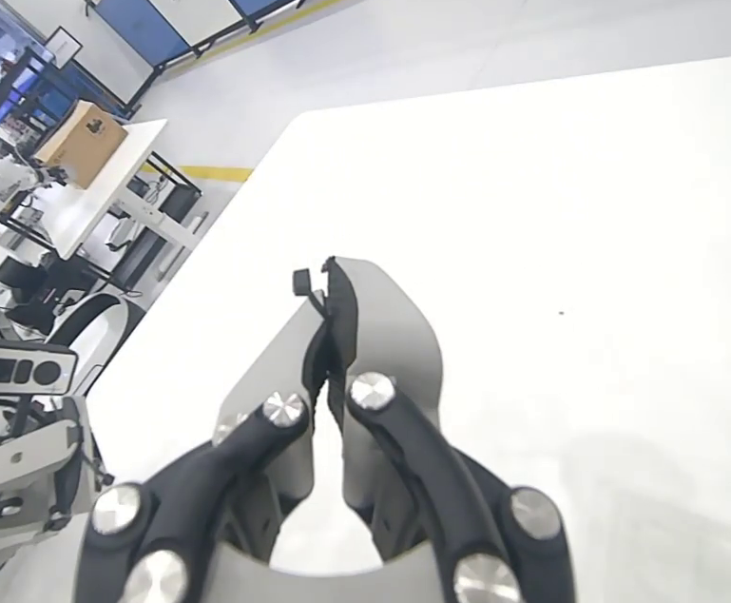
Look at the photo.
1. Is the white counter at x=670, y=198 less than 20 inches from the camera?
Yep.
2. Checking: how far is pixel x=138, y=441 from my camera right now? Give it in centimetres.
Around 49.2 centimetres.
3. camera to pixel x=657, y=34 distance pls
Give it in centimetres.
Around 119.7 centimetres.
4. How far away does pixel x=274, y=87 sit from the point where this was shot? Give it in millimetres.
Around 2650 millimetres.
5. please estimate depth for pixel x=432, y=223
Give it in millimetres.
Around 403 millimetres.
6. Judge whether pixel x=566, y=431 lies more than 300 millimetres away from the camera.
Nope.
